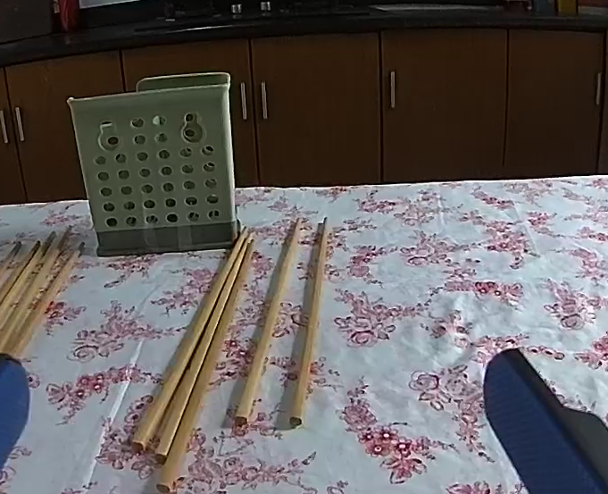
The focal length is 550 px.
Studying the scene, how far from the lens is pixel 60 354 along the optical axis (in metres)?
0.341

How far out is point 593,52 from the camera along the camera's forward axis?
5.191 feet

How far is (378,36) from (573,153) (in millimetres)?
807

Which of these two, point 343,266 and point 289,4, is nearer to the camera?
point 343,266

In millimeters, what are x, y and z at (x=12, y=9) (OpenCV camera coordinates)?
(-1153, -939, 1818)

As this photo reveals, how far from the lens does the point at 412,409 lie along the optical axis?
0.294 m

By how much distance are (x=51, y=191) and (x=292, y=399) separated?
158.8 centimetres

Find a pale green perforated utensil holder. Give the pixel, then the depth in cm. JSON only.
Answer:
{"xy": [159, 159], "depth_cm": 44.3}

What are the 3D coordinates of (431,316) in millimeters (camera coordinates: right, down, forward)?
(90, 49, 377)

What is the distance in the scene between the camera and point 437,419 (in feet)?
0.939

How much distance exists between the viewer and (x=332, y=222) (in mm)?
533

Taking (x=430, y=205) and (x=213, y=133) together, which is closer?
(x=213, y=133)

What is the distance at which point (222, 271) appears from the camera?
43.5cm

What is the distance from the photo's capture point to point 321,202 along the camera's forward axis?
57.6 cm

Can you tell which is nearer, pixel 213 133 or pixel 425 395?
pixel 425 395

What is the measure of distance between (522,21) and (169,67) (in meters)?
1.111

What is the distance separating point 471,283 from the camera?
41.5 cm

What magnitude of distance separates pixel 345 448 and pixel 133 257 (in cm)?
28.3
